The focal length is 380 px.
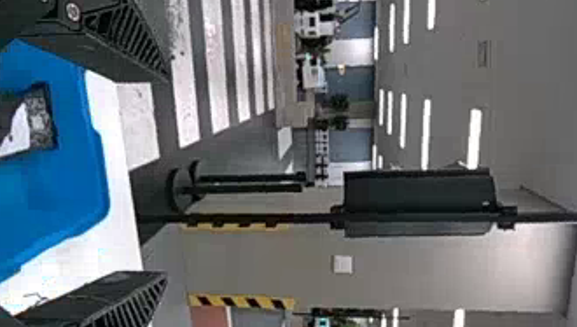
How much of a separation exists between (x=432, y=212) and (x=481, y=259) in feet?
3.497

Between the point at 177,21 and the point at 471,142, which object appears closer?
the point at 177,21

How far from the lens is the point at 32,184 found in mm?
493

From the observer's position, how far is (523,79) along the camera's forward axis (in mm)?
3160

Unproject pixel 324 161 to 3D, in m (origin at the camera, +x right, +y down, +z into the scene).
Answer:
(1.204, -0.052, 12.586)

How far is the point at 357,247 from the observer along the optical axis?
101.67 inches

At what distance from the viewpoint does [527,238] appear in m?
2.400

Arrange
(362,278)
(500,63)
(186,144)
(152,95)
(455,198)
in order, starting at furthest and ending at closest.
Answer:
(500,63)
(186,144)
(362,278)
(152,95)
(455,198)

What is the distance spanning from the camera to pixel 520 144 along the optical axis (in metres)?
3.190

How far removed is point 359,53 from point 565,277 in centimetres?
1127.7

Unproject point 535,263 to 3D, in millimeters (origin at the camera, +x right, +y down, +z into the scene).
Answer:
(1649, 665, 2424)

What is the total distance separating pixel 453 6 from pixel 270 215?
184.75 inches

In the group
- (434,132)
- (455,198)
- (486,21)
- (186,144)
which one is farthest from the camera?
(434,132)

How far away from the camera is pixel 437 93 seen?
19.200 feet

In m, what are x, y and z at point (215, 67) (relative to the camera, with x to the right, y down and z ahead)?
(-0.665, -0.886, 3.545)

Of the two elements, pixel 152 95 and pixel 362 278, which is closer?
pixel 152 95

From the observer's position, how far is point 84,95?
502 mm

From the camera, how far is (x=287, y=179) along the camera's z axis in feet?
8.946

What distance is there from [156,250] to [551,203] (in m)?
2.758

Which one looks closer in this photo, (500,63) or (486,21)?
(500,63)

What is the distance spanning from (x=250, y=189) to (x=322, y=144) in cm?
1007.3

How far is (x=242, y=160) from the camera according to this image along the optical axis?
4.478 m

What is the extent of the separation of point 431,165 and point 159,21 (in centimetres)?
495.6
